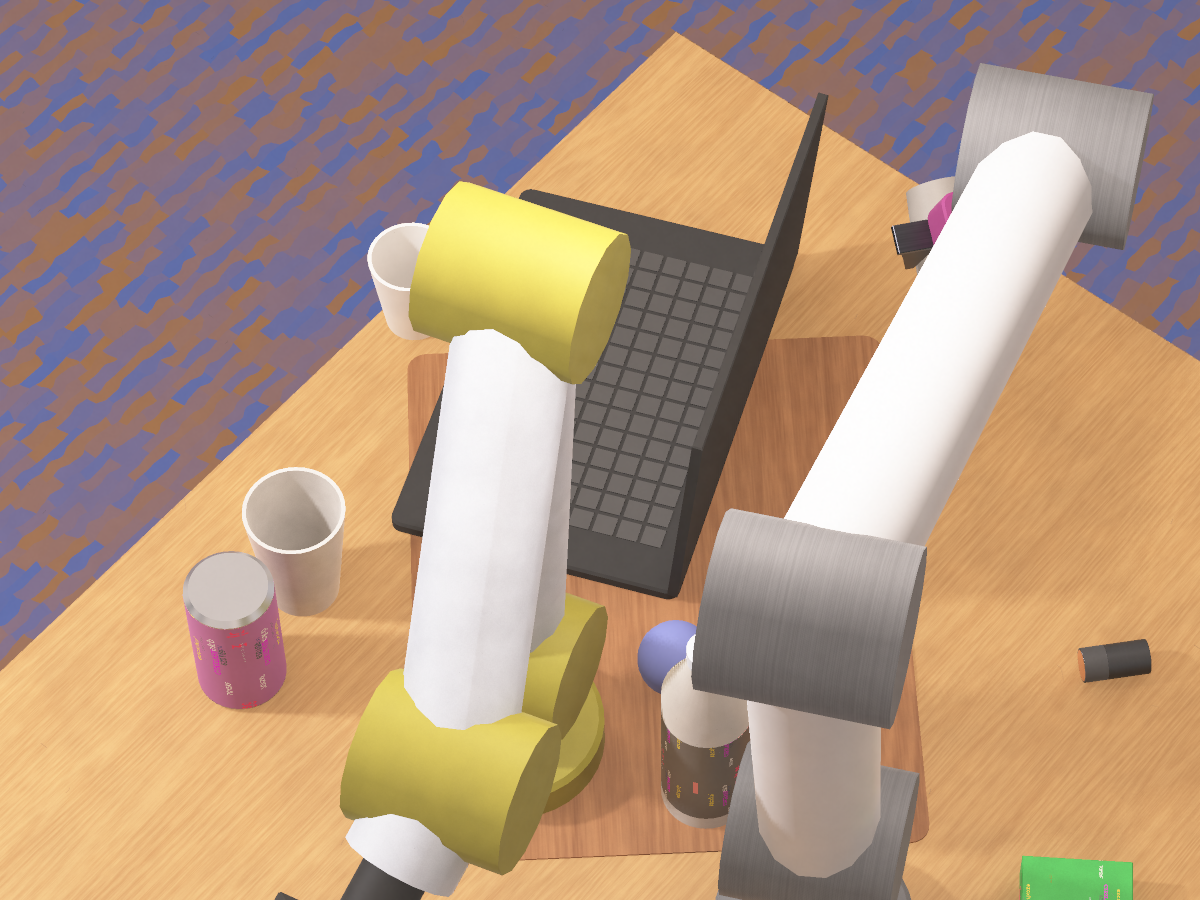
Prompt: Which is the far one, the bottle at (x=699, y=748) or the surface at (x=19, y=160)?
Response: The surface at (x=19, y=160) sits farther back.

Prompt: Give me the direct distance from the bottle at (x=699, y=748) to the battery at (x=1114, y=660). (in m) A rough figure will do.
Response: Roughly 0.3 meters.

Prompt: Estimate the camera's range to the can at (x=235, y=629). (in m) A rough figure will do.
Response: The camera is 2.9 meters from the can at (x=235, y=629).

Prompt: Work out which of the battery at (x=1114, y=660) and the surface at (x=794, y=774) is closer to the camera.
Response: Should be the surface at (x=794, y=774).

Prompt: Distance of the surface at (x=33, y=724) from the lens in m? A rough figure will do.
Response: The surface at (x=33, y=724) sits about 3.0 meters away.

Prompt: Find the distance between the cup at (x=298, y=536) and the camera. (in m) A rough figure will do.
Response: Close to 3.1 meters.

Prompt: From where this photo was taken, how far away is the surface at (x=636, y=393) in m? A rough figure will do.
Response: The depth is 3.1 meters.

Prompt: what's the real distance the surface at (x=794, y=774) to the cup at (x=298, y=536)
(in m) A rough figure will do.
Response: Approximately 0.7 meters.

